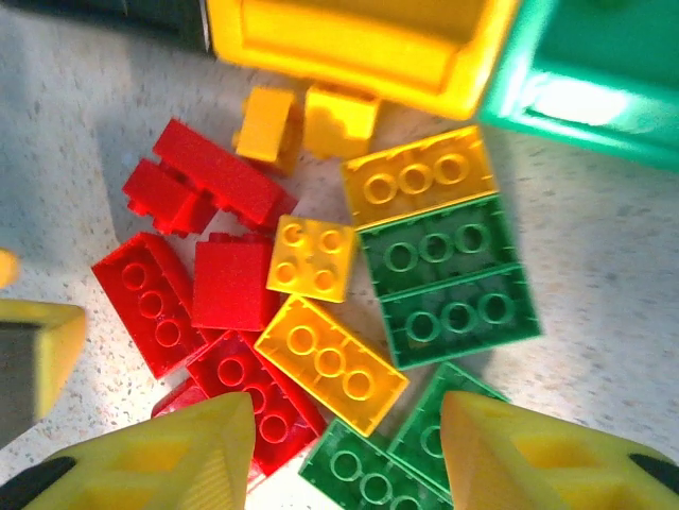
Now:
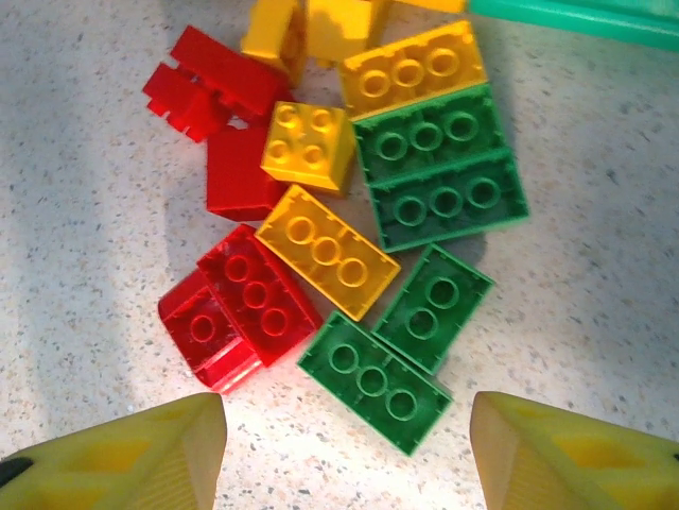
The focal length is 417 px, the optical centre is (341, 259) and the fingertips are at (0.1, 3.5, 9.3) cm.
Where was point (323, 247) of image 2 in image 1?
[326, 357]
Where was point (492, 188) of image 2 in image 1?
[505, 304]
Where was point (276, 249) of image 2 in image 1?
[276, 361]
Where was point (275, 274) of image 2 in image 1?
[272, 378]
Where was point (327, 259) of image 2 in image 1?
[331, 371]
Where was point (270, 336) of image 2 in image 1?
[269, 443]
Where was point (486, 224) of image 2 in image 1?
[500, 341]
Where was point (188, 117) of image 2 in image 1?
[175, 222]
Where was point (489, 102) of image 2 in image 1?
[499, 213]
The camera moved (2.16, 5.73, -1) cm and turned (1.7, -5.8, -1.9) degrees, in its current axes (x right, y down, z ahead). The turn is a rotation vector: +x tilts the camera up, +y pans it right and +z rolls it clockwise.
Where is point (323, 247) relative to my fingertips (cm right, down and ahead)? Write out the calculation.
In image 1: (326, 357)
Lens distortion: small
With the camera's turn undone = (326, 357) rotated by (-1.7, 5.8, 1.9) degrees = (365, 370)
Parallax in y = 370 − 247 = 123 px
Pixels from centre = 370 − 259 = 111 px
Depth = (focal length × move down − pixels from centre × move ahead) ÷ parallax = (417 × 5.73 − 111 × (-1)) ÷ 123 = (2389.41 − (-111)) ÷ 123 = 2500.41 ÷ 123 = 20.3 cm
Right of the camera = (x − centre x) × depth ÷ focal length = (323 − 341) × 20.3 ÷ 417 = -0.9 cm
Down from the camera = (y − centre y) × depth ÷ focal length = (247 − 259) × 20.3 ÷ 417 = -0.6 cm
Offset = (right, down, depth) − fingertips = (-0.9, -0.6, 20.3) − (0.1, 3.5, 9.3) = (-1.0, -4.1, 11.0) cm
Would the fingertips close on that exact spot? no
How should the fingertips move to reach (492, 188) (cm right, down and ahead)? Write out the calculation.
In image 1: (505, 304)
Lens distortion: small
With the camera's turn undone = (505, 304) rotated by (-1.7, 5.8, 1.9) degrees = (555, 325)
Parallax in y = 325 − 188 = 137 px
Pixels from centre = 325 − 259 = 66 px
Depth = (focal length × move down − pixels from centre × move ahead) ÷ parallax = (417 × 5.73 − 66 × (-1)) ÷ 137 = (2389.41 − (-66)) ÷ 137 = 2455.41 ÷ 137 = 17.9 cm
Right of the camera = (x − centre x) × depth ÷ focal length = (492 − 341) × 17.9 ÷ 417 = 6.5 cm
Down from the camera = (y − centre y) × depth ÷ focal length = (188 − 259) × 17.9 ÷ 417 = -3.0 cm
Offset = (right, down, depth) − fingertips = (6.5, -3.0, 17.9) − (0.1, 3.5, 9.3) = (6.4, -6.5, 8.6) cm
Would the fingertips close on that exact spot? no
